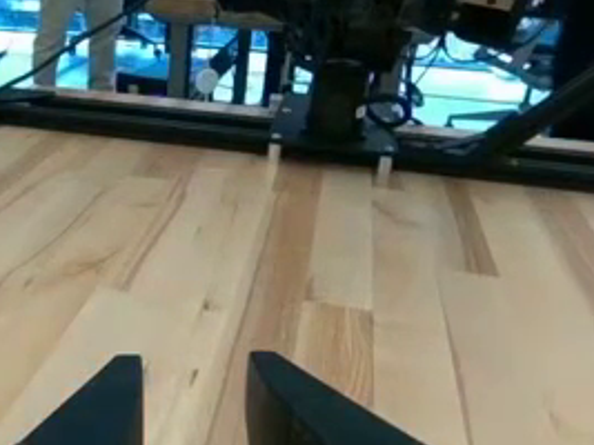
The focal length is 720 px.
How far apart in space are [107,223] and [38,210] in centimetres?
6.1

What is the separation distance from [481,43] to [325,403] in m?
0.533

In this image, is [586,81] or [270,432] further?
[586,81]

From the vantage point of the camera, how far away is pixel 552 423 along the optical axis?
1.287ft

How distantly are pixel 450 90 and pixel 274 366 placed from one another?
3476mm

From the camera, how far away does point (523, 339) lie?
0.469 metres

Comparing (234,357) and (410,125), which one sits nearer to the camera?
(234,357)

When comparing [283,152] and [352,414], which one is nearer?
[352,414]

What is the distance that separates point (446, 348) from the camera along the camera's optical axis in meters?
0.447

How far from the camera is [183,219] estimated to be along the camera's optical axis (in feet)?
1.892

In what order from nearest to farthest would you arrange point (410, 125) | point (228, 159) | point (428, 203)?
point (428, 203) → point (228, 159) → point (410, 125)

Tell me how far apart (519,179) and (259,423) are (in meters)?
0.692

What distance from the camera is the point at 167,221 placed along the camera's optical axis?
56.8cm

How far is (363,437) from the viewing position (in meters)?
0.079

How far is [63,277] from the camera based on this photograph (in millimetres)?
460

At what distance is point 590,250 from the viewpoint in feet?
2.018

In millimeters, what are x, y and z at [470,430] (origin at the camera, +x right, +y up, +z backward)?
(83, -103, -377)

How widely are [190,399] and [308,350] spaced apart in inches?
3.39

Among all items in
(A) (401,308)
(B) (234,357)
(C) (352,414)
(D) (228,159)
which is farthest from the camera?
(D) (228,159)

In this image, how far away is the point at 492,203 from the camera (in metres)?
0.690

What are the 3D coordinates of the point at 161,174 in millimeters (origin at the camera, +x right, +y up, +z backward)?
(-127, 45, -666)

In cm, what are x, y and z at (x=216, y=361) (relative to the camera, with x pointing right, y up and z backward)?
(-4.5, -7.7, -39.8)

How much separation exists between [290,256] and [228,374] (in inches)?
6.28
